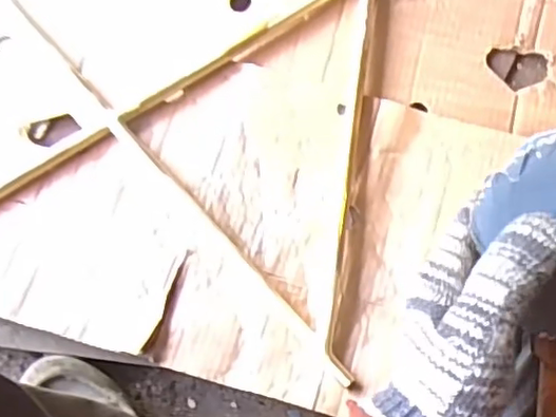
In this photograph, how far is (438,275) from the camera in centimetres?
31.0

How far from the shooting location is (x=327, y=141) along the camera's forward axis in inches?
26.66

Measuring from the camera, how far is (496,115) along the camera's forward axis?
0.689 metres

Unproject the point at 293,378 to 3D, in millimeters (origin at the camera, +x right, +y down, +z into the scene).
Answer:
(16, 166, 605)

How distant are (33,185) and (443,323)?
20.25 inches

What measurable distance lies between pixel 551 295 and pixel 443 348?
0.222 feet

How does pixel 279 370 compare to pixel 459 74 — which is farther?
pixel 459 74

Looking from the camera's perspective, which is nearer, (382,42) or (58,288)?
(58,288)

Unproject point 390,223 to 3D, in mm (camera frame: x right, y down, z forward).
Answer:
(117, 17, 654)

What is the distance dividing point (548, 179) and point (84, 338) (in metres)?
0.465

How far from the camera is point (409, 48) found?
711 millimetres

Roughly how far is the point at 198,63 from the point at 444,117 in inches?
10.49

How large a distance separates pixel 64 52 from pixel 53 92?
0.145ft

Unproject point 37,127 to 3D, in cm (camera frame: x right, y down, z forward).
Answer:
(-25.0, -8.1, 70.2)

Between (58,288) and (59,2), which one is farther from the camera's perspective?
(59,2)

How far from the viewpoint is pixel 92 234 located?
25.98 inches

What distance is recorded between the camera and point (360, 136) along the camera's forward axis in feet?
2.204

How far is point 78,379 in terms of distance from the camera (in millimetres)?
599

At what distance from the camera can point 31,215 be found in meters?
0.668

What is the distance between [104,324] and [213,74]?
0.935ft

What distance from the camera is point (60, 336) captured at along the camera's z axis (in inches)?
24.33
